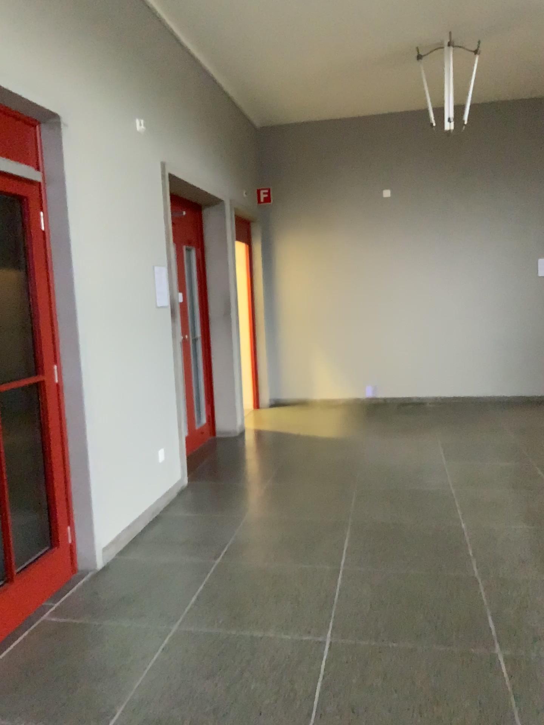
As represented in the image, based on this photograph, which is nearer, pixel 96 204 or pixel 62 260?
pixel 62 260

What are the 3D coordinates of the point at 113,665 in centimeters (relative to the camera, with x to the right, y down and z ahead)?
(-63, 125, 244)

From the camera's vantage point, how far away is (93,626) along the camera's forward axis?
2729 millimetres

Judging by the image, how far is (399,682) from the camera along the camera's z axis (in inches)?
89.1

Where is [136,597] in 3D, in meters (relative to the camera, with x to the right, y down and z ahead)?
(-0.66, 1.19, 2.97)

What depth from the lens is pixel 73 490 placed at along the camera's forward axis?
3.23m

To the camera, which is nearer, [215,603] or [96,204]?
[215,603]

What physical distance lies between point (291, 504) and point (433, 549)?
3.65 feet

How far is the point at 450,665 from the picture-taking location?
2.35 m

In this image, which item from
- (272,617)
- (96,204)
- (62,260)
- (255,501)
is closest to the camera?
(272,617)

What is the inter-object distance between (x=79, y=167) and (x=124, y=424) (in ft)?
5.15

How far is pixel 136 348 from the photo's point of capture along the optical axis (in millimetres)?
4070

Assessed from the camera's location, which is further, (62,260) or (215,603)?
(62,260)

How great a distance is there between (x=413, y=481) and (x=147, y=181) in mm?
2926

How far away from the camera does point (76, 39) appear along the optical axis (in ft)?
10.8

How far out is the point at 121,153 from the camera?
3834mm

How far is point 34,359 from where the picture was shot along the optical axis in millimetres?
3129

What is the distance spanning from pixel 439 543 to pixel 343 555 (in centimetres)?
57

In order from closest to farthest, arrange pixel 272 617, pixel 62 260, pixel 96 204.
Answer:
pixel 272 617 < pixel 62 260 < pixel 96 204

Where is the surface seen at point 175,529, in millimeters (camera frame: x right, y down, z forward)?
(-599, 1104, 3822)

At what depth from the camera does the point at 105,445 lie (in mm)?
3520

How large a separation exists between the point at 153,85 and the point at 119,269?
156cm

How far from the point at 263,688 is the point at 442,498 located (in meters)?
2.26
